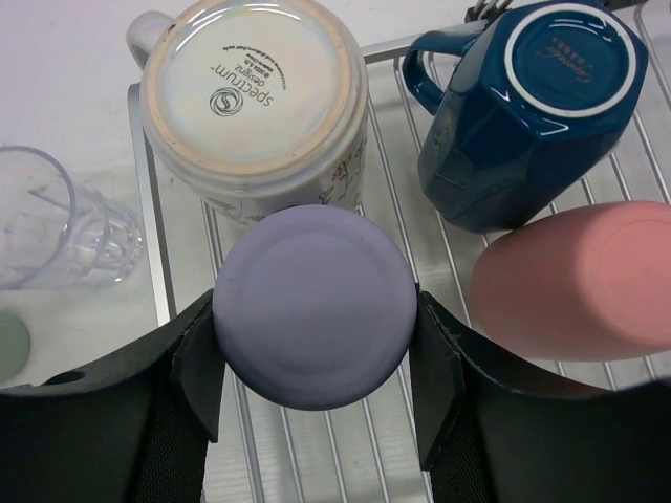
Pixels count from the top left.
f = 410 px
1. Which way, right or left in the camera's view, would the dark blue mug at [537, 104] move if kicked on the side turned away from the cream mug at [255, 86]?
left
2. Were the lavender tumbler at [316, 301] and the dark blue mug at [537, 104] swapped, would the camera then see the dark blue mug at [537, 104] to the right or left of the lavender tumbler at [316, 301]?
left
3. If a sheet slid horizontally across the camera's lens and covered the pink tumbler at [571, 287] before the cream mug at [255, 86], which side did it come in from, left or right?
right
